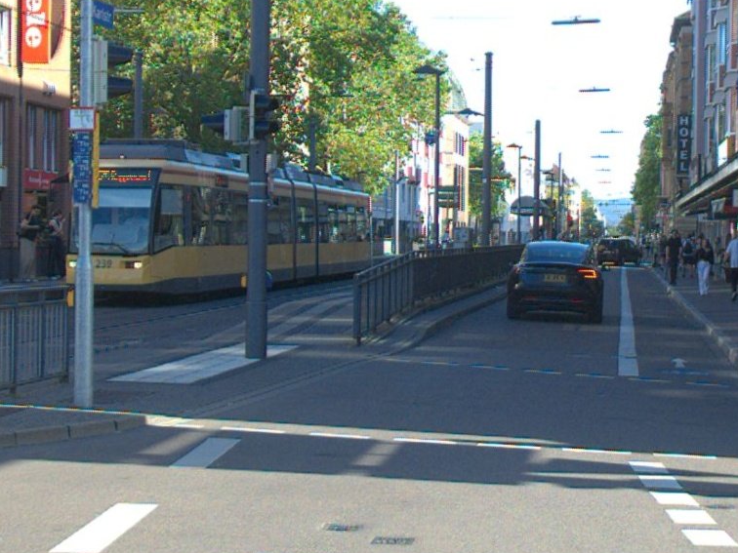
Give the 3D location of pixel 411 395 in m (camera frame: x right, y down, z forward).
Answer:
(0.42, 1.13, 15.72)

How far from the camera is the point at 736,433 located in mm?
13355

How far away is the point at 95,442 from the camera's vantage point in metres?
11.8

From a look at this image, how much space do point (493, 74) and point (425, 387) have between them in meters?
29.8

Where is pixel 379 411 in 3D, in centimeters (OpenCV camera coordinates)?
(9, 116, 1434)

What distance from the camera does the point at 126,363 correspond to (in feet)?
61.0

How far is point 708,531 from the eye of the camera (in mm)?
8771

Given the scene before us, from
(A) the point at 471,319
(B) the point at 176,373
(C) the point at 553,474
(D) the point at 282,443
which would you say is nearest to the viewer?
(C) the point at 553,474

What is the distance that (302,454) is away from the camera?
11.4 m

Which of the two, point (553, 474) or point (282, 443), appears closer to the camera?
point (553, 474)

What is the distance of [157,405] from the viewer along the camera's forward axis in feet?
46.1

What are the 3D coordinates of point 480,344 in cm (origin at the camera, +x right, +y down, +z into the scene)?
(165, 96, 2307)

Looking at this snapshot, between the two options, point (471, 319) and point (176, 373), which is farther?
point (471, 319)

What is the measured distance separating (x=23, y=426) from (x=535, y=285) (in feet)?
59.5

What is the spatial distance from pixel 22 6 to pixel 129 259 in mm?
31909

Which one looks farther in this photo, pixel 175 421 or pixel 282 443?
pixel 175 421

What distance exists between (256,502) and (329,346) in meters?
11.9

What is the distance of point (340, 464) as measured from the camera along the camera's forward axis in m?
10.9

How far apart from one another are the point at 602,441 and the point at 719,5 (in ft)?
166

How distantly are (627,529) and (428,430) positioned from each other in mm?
4302

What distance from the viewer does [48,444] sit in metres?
11.7

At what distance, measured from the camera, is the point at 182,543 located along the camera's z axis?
820 centimetres

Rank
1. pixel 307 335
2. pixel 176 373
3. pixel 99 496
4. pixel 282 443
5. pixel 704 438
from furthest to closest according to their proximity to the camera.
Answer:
pixel 307 335
pixel 176 373
pixel 704 438
pixel 282 443
pixel 99 496
